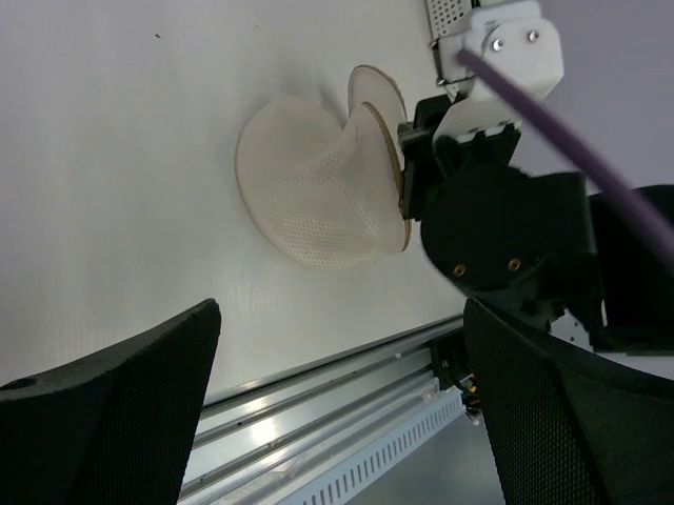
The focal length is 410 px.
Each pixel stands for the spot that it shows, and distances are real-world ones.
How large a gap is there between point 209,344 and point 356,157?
0.770ft

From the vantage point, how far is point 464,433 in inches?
23.75

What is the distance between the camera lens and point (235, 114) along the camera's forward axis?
378 mm

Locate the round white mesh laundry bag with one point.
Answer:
(311, 195)

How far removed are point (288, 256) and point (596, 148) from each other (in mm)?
675

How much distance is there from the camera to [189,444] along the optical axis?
11.9 cm

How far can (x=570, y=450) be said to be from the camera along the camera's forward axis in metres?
0.08

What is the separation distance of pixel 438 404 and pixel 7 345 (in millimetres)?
480

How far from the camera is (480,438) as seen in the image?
64.0 cm

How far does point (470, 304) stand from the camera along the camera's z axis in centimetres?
14.1

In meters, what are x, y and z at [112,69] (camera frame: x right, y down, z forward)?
(-0.169, -0.135, 0.299)

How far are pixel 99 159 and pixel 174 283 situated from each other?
0.330 feet

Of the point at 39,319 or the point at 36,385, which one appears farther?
the point at 39,319

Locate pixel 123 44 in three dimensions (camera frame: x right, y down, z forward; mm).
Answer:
(-166, -159, 308)

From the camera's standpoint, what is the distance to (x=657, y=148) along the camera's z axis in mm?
707

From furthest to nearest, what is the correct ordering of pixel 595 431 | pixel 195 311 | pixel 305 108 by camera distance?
pixel 305 108 → pixel 195 311 → pixel 595 431

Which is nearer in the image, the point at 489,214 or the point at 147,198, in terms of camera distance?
the point at 489,214

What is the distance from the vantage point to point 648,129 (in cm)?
71.4
